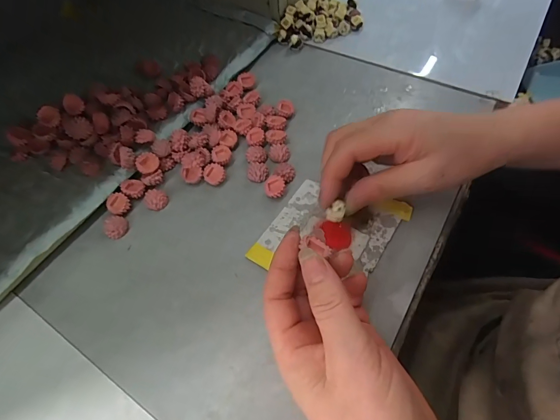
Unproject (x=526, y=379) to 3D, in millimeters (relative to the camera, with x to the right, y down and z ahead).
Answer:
(162, 111, 215)

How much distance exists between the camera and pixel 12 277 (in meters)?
0.25

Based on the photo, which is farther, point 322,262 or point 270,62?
point 270,62

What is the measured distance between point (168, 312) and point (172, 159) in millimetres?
147

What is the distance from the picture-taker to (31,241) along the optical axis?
0.26 meters

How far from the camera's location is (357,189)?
0.24m

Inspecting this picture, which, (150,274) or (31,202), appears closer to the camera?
(150,274)

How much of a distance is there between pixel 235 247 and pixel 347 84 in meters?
0.23

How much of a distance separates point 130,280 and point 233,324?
92 mm

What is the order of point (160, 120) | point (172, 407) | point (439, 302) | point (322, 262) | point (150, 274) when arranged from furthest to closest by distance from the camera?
point (439, 302) > point (160, 120) > point (150, 274) > point (172, 407) > point (322, 262)

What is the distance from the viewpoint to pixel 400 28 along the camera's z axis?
431mm

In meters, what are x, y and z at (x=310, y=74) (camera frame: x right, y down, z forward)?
(0.036, -0.161, 0.388)

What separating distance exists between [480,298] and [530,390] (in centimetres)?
23.3

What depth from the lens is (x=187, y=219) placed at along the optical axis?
0.29 m

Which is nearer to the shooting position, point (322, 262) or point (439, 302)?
point (322, 262)

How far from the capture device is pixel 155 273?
0.860 ft

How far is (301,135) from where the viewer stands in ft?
1.10

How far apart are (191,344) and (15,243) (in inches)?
6.65

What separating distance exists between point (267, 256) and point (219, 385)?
96mm

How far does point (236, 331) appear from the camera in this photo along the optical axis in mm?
234

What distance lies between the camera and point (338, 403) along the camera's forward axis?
15.8 cm

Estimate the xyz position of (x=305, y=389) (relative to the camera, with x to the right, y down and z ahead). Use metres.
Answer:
(0.013, 0.092, 0.168)

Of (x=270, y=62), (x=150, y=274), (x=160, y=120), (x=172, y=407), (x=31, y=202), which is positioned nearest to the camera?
(x=172, y=407)
